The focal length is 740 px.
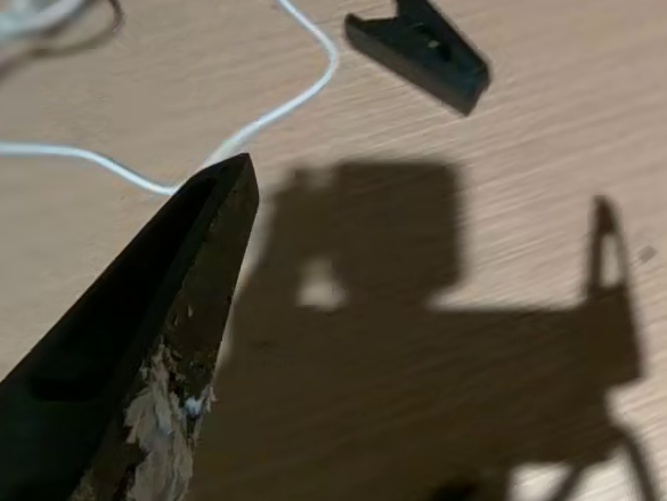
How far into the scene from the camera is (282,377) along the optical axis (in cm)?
26.1

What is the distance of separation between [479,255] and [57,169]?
0.159 m

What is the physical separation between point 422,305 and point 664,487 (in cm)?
9.9

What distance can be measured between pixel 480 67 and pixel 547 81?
1.13 inches

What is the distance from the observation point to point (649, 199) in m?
0.257

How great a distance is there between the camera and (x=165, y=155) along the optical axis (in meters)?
0.294

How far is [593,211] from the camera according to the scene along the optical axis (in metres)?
0.260

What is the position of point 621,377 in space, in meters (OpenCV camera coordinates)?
(0.096, 0.043, 0.240)

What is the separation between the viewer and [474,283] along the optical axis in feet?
0.850

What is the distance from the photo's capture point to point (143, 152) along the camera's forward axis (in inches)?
11.65

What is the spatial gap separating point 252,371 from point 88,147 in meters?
0.108

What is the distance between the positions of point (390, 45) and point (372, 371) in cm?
12.0

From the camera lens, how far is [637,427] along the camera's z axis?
0.770ft

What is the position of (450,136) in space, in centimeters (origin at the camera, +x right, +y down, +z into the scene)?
(4.4, -4.3, 27.8)

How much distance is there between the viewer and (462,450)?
0.244m

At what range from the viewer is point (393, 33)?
28.2 cm

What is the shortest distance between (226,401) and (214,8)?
15.5 cm

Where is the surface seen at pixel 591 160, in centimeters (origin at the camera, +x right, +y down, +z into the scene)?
(9.5, -3.3, 26.6)
